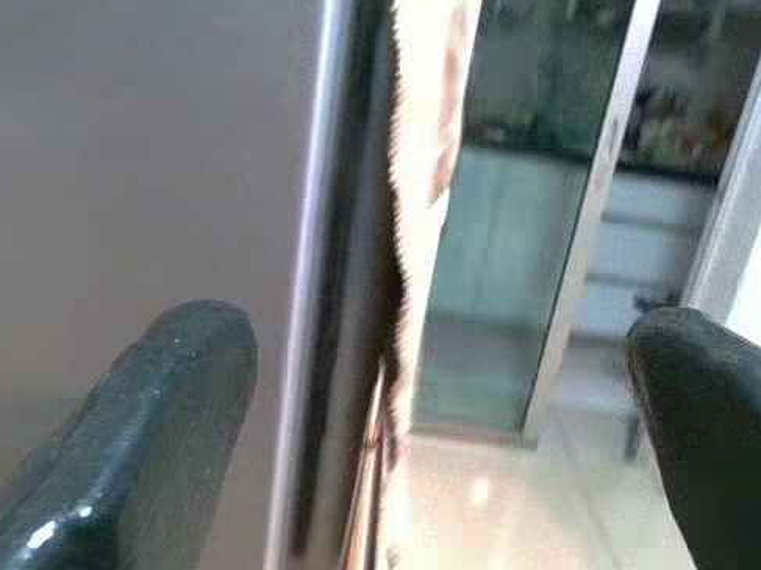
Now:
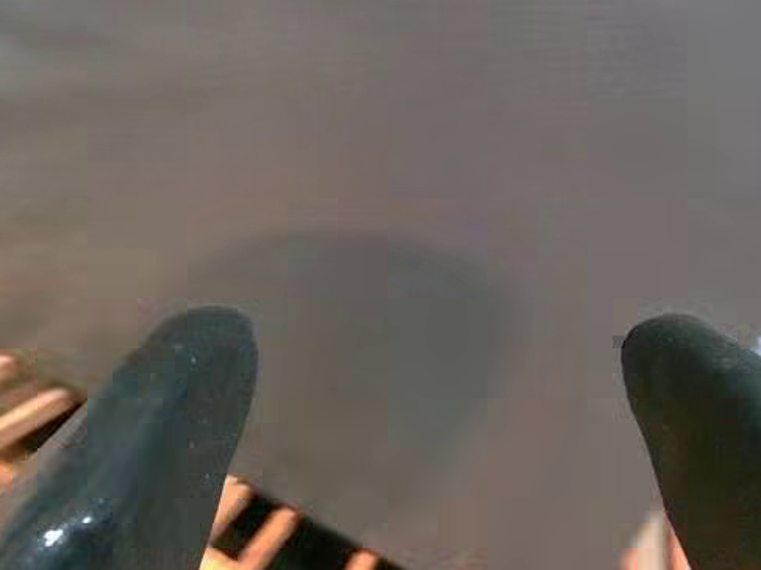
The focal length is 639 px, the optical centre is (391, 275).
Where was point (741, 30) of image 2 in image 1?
[180, 132]
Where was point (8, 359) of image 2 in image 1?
out of view
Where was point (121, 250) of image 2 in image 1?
out of view
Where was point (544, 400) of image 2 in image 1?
hidden
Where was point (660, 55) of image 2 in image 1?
[134, 159]
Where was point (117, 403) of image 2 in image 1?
on the gripper
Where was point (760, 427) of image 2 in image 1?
on the gripper
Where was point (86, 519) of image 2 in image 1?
on the gripper
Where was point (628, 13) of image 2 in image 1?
[99, 133]
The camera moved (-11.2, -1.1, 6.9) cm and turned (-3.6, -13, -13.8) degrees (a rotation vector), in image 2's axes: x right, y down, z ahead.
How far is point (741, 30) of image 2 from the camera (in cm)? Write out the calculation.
Same point in image 1: (180, 132)
Lens distortion: small
Without the rotation = (180, 132) rotated by (3.6, 13, 13.8) degrees = (372, 68)
Disparity in x = 372 − 741 = -369 px
Pixels from centre = 372 − 391 = -19 px
Depth = (focal length × move right − pixels from centre × move ahead) ÷ disparity = (639 × (-11.2) − (-19) × 6.9) ÷ (-369) = (-7156.8 − (-131.1)) ÷ (-369) = -7025.7 ÷ (-369) = 19.0 cm
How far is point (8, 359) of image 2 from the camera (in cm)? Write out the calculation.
Same point in image 1: out of view, so can't triangulate
Depth by eye ≈ 35.9 cm
